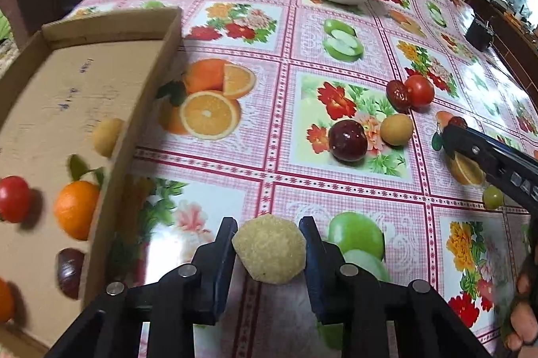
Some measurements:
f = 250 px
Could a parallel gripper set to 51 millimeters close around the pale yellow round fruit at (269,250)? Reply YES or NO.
YES.
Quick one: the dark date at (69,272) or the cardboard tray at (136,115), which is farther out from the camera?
The cardboard tray.
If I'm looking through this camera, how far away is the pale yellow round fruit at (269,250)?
93 millimeters.
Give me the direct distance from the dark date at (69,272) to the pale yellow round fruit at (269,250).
105 millimeters.
